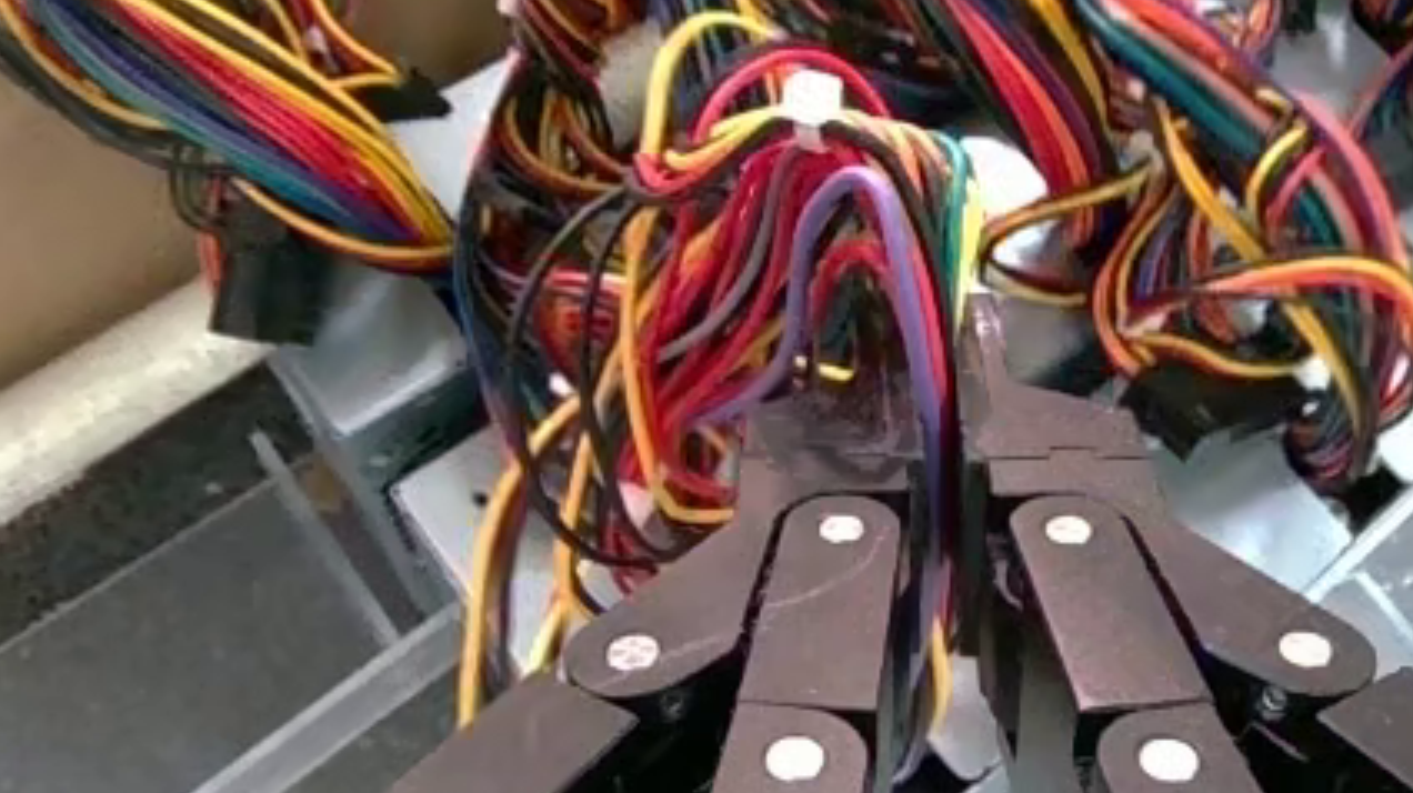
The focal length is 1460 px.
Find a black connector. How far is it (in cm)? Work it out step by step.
Pixel: (274, 264)
Endpoints: (220, 266), (328, 283)
Size in pixels = √((328 - 220)² + (283 - 266)²) = 109 px
Actual size ≈ 2.0 cm
Depth = focal length × actual size / size in pixels = 1460 × 2.0 / 109 = 26.8 cm
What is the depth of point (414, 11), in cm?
35.7
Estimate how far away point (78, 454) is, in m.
0.347
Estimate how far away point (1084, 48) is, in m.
0.267
